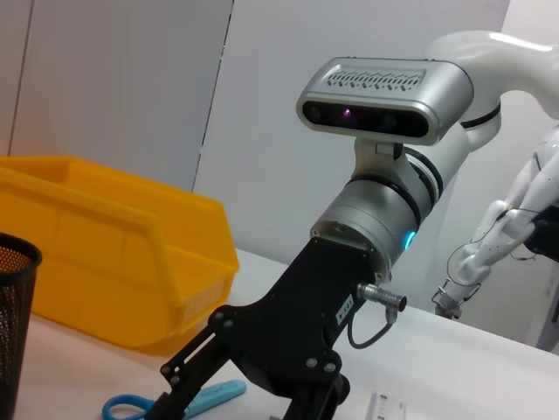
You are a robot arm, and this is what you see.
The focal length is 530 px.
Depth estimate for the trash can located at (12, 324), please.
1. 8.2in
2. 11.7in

2

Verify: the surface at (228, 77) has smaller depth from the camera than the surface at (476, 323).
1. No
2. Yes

2

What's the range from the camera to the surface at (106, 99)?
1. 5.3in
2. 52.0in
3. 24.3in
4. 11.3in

3

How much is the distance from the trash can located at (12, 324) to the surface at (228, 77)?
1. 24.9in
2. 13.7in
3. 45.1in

1

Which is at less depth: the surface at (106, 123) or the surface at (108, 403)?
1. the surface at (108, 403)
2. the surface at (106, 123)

1

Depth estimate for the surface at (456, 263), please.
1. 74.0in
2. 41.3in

1

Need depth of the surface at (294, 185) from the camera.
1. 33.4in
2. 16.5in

1

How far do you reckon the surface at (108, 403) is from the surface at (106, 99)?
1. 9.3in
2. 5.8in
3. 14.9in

3

